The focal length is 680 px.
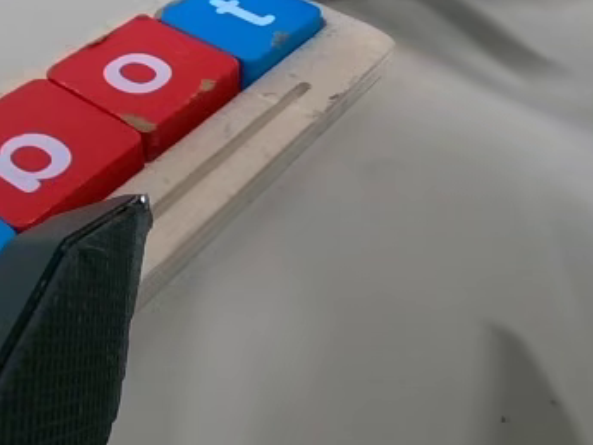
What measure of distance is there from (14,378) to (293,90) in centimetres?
11.7

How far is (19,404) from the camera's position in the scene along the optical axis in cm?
6.4

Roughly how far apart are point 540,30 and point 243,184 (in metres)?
0.115

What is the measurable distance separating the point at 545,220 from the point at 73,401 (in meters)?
0.112

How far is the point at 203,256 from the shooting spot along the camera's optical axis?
137mm

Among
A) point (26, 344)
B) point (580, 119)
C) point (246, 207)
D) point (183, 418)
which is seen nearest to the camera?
point (26, 344)

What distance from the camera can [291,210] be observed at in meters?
0.147

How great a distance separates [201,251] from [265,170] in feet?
0.081

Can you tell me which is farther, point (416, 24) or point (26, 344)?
point (416, 24)

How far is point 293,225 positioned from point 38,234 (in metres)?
0.069

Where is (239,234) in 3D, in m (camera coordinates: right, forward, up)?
(-0.011, 0.142, -0.002)

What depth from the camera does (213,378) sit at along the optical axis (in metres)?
0.120

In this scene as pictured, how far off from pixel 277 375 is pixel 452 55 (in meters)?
0.112

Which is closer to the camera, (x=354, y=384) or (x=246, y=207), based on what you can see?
(x=354, y=384)

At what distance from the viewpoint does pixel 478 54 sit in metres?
0.191

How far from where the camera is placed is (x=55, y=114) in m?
0.142

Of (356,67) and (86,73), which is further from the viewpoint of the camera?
(356,67)

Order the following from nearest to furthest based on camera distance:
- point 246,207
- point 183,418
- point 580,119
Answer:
1. point 183,418
2. point 246,207
3. point 580,119

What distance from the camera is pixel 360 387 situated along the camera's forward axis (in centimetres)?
12.1

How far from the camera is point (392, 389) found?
0.121 m

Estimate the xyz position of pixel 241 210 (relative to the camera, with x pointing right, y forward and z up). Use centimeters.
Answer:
(-1.1, 14.6, 0.3)

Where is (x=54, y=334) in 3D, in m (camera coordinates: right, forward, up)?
(-0.025, 0.071, -0.011)

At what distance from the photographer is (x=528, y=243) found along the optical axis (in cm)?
14.6
